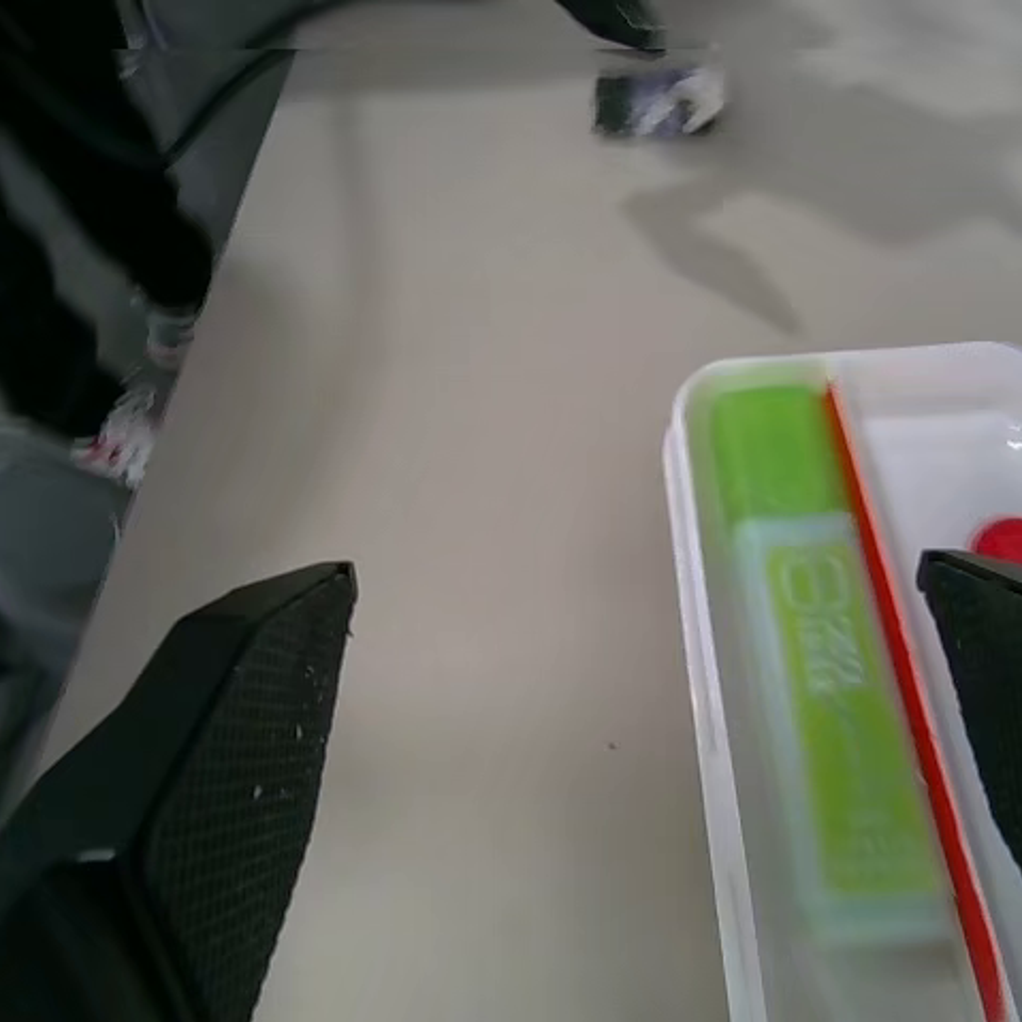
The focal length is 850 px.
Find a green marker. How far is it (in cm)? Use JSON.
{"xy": [865, 852], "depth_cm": 13.6}
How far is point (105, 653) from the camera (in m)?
0.191
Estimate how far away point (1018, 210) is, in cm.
22.0
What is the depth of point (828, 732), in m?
0.147
